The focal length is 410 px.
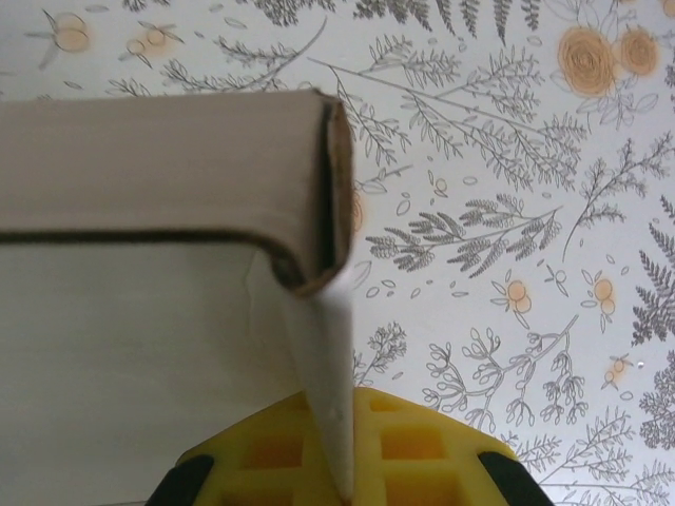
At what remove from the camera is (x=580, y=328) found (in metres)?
0.221

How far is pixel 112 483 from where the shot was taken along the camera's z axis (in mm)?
151

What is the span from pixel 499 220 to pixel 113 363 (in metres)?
0.182

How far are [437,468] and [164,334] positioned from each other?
117 mm

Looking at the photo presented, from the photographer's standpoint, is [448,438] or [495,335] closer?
[448,438]

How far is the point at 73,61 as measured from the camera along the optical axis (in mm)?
157

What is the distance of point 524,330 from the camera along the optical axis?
0.211 m

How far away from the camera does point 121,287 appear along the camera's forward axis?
0.143 meters

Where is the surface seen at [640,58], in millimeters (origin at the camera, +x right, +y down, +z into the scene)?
(180, -116, 244)

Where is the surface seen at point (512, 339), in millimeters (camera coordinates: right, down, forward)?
(87, 44, 208)

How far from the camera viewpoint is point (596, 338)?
0.735ft

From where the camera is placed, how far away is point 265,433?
0.234ft

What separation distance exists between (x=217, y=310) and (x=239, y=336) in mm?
13

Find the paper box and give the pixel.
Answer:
(158, 158)

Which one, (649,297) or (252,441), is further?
(649,297)

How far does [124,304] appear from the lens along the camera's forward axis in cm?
14.4

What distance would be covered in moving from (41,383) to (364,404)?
124 millimetres

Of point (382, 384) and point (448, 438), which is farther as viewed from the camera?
point (382, 384)
